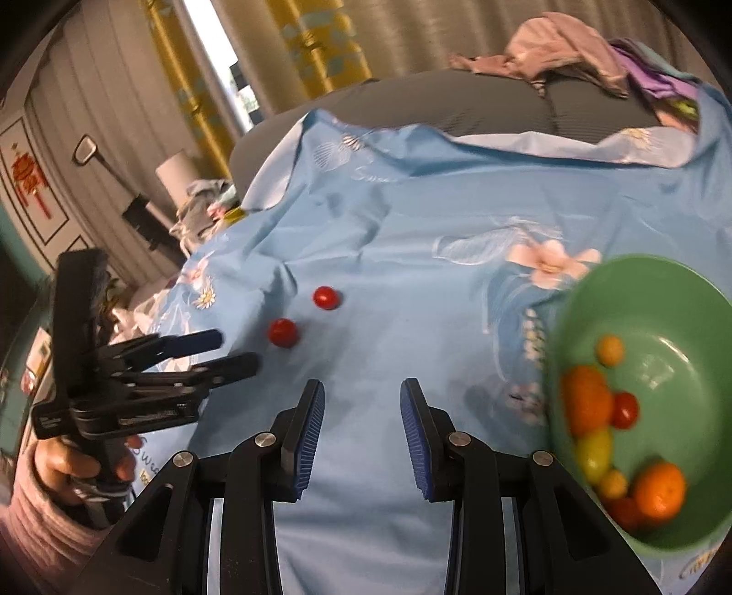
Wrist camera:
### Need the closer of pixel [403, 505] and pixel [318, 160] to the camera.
Pixel [403, 505]

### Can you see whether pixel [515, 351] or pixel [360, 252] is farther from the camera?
Pixel [360, 252]

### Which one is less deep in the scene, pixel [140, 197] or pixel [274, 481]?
Pixel [274, 481]

